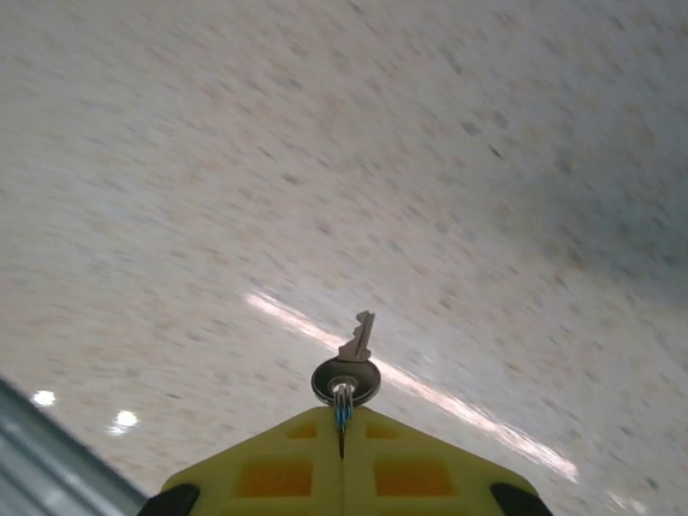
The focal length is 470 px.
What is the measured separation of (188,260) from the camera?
0.707ft

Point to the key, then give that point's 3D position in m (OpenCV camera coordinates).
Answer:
(350, 367), at (0.001, 0.023, 0.098)

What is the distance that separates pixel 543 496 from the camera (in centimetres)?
16.3

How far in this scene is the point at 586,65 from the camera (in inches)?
5.56

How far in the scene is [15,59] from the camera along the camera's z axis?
0.812ft

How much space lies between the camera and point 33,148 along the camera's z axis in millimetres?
251

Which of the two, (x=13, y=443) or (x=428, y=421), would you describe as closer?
(x=428, y=421)

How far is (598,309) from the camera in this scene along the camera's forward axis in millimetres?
148

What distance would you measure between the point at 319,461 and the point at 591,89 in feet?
0.437

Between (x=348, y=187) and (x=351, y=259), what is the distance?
27mm

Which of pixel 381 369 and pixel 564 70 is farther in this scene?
pixel 381 369

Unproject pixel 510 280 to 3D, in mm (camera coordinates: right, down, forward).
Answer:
(56, 8, 158)

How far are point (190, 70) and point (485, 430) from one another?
18.7 cm

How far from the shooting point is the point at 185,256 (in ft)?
0.707

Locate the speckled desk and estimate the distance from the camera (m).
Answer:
[455,144], 0.160 m

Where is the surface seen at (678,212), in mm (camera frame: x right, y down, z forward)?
(97, -13, 137)

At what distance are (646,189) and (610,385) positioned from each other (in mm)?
62

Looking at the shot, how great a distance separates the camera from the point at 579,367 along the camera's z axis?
153mm

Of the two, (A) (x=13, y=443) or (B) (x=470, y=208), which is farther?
(A) (x=13, y=443)
